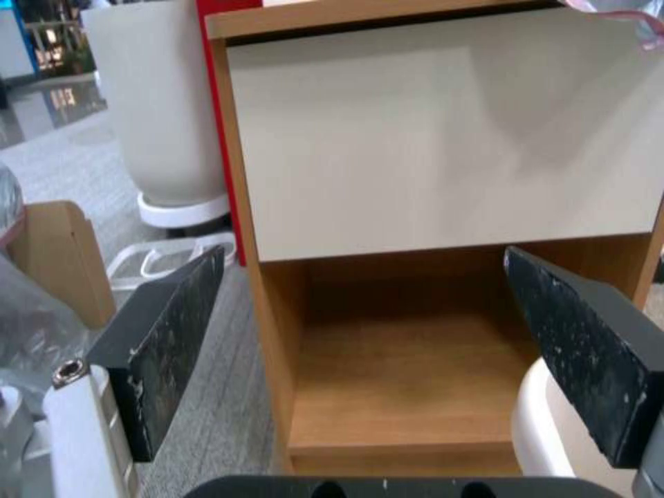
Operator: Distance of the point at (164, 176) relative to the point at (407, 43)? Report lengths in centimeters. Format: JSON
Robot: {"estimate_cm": 85}
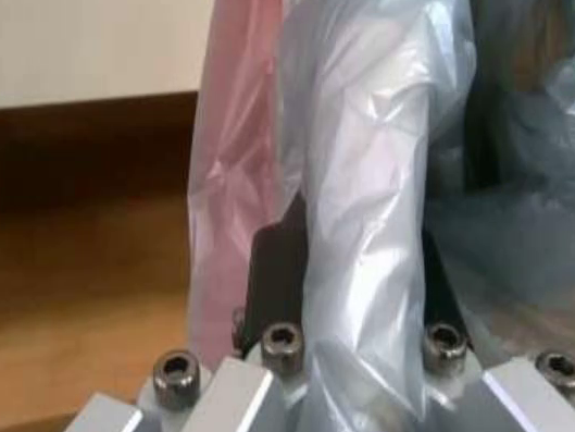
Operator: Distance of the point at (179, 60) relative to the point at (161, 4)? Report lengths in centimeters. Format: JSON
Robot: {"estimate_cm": 3}
